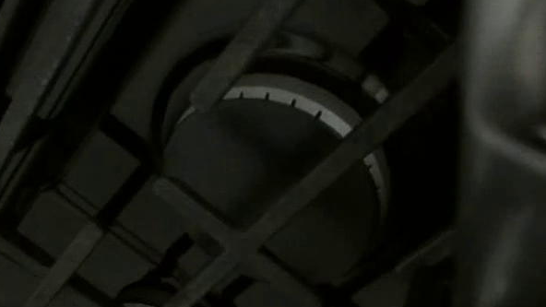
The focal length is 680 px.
the bars @ (235, 247) camera depth (centimeters): 28.7
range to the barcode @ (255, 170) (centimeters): Not found.
